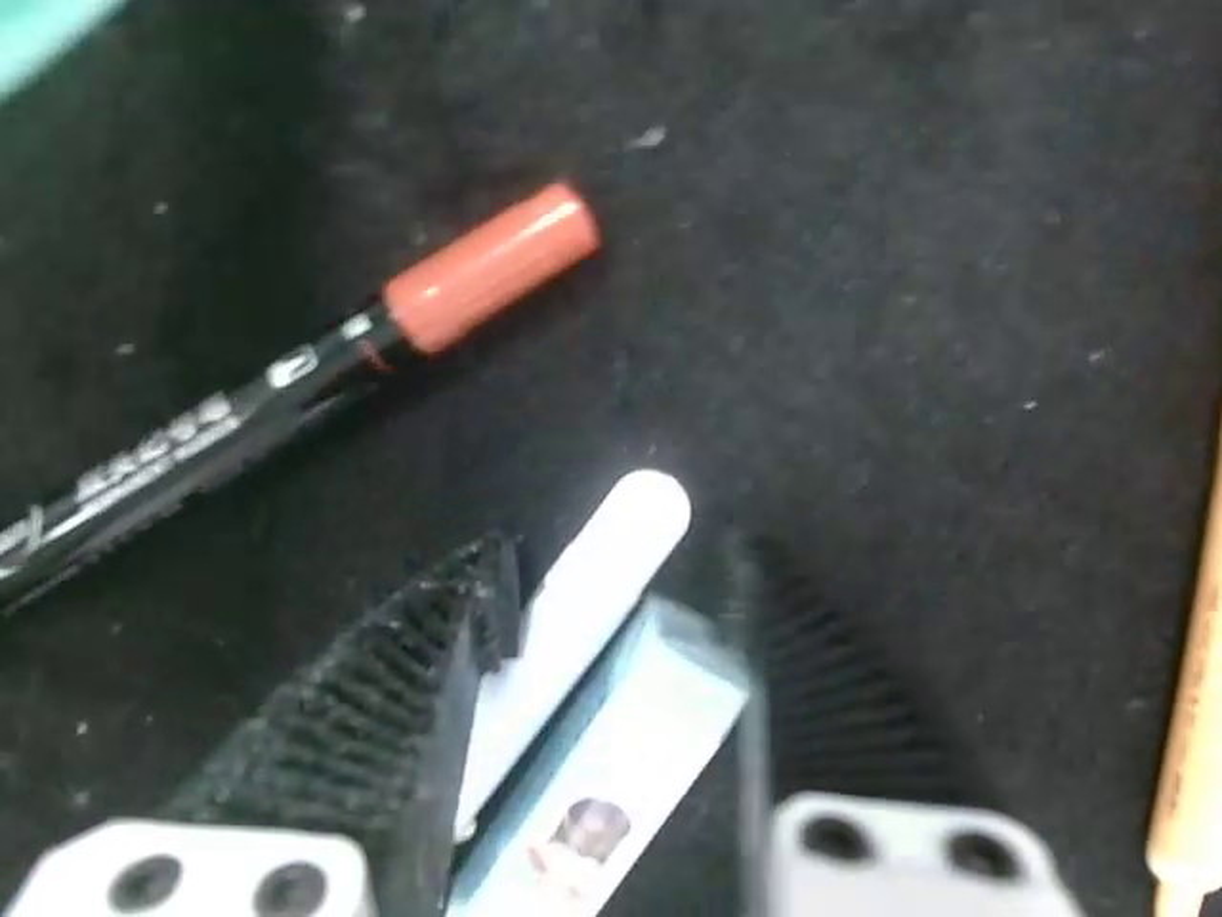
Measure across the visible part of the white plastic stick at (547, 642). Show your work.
Real size ≈ 1.1 cm
Edges: (522, 624), (585, 670)
Size in the image = √((585 − 522)² + (670 − 624)²) = 78 px
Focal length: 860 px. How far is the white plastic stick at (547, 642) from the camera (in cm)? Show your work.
Distance = focal length × real size ÷ size in the image = 860 × 1.1 ÷ 78 = 12.1 cm
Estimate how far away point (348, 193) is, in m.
0.111
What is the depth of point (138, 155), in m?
0.110
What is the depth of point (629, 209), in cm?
11.1
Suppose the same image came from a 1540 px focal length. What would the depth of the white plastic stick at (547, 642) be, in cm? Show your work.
Distance = focal length × real size ÷ size in the image = 1540 × 1.1 ÷ 78 = 21.7 cm
